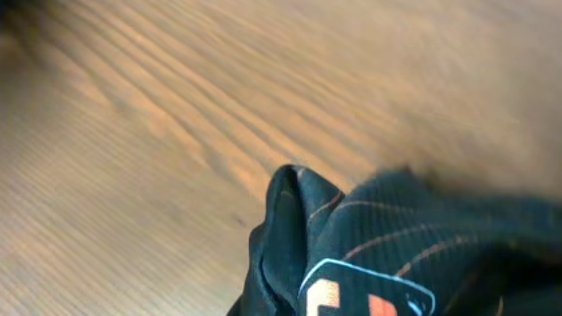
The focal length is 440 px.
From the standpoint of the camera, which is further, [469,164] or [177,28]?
[177,28]

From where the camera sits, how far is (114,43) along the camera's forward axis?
34.4 cm

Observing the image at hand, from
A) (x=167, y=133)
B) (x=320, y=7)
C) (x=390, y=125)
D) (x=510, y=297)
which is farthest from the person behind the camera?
(x=320, y=7)

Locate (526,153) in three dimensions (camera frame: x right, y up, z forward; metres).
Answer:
(0.146, 0.003, 0.249)

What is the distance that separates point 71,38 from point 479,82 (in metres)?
0.305

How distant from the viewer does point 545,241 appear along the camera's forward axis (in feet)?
0.679

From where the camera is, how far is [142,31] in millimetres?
344

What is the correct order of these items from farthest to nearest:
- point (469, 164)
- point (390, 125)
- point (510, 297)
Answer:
point (390, 125) > point (469, 164) > point (510, 297)

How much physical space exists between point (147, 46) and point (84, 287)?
0.178 m

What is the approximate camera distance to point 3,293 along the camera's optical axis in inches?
10.62

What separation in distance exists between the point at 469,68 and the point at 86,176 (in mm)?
263

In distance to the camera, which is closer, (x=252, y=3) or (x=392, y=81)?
(x=392, y=81)

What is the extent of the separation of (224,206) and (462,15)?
0.686ft

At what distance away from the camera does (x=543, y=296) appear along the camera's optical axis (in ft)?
0.617

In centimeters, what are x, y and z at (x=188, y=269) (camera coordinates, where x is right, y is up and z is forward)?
(-5.4, -6.6, 25.6)

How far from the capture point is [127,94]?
32.0cm

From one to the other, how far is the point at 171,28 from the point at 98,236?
6.43 inches

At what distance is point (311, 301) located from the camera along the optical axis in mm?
83

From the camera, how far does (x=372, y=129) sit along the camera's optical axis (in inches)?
10.77

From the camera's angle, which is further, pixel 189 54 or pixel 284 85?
pixel 189 54

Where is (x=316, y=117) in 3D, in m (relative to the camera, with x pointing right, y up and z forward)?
(0.024, 0.026, 0.285)

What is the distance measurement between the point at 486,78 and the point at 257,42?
0.159m

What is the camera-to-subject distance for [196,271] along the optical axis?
10.01 inches
